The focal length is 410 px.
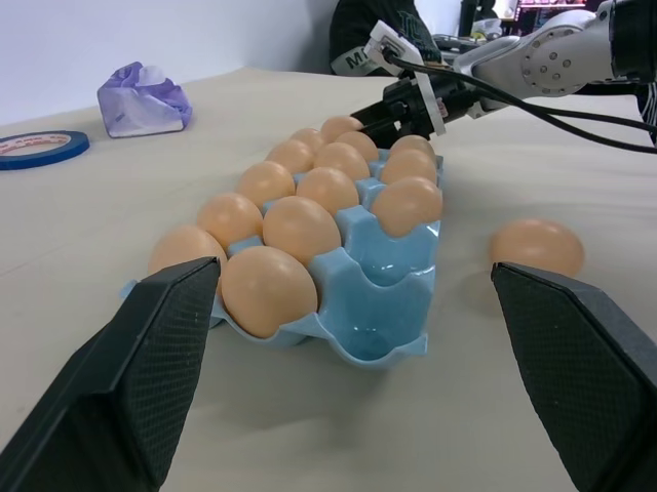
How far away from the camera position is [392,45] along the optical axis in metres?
0.316

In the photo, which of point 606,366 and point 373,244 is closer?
point 606,366

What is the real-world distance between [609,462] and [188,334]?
7.5 cm

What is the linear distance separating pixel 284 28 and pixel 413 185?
90.0 cm

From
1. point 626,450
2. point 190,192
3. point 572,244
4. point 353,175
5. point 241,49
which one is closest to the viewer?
point 626,450

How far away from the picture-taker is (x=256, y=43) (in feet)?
2.894

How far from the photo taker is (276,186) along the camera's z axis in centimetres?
22.5

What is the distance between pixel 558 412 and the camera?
0.075 metres

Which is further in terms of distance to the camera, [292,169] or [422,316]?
[292,169]

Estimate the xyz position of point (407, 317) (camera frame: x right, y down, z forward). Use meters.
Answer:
(0.030, 0.027, 0.158)

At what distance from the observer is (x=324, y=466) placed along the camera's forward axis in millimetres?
124

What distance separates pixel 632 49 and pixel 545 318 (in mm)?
282

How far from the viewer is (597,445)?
0.065 m

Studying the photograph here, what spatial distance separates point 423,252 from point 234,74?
78.2 centimetres

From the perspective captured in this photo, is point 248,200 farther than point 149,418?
Yes

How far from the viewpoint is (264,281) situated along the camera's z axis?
0.483 ft

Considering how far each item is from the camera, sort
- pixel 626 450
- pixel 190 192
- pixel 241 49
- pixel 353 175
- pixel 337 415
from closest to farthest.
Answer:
pixel 626 450 → pixel 337 415 → pixel 353 175 → pixel 190 192 → pixel 241 49

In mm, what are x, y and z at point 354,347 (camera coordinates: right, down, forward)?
(10, 38, 152)

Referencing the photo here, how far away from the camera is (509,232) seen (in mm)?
199

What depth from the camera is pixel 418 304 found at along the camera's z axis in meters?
0.157

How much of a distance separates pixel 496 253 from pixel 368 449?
12.0cm

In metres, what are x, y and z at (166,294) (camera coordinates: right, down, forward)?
(-0.029, 0.009, 0.073)

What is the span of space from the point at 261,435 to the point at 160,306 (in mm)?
84
